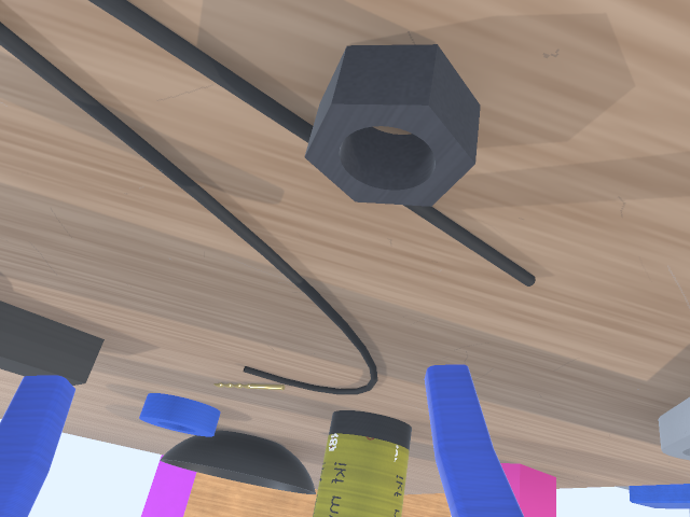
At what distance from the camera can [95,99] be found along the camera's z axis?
0.109m

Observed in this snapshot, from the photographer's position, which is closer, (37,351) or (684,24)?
(684,24)

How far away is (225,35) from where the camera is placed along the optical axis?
0.088 meters

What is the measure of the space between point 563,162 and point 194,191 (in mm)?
85

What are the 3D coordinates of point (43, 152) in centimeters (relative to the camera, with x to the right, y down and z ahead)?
(-7.7, -2.7, 13.2)

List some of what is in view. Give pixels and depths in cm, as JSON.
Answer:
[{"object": "nut", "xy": [402, 101], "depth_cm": 7.7}, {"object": "bowl", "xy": [244, 460], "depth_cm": 47.8}]

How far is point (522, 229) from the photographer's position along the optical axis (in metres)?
0.122

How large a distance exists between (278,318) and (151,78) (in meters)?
0.122

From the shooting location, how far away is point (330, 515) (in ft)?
1.000

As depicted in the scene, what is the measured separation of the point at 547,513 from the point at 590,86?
39.5 cm

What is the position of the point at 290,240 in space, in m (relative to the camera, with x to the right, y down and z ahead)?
(-0.016, -0.005, 0.148)

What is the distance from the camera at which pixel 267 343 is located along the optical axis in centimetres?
23.9

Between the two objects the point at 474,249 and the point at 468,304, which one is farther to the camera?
the point at 468,304

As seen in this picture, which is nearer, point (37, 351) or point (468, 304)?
point (468, 304)

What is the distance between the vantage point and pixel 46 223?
169 millimetres

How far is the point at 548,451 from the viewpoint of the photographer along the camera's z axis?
1.091 ft

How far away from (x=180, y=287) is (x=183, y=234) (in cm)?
4.6

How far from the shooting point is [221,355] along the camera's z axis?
0.900 feet
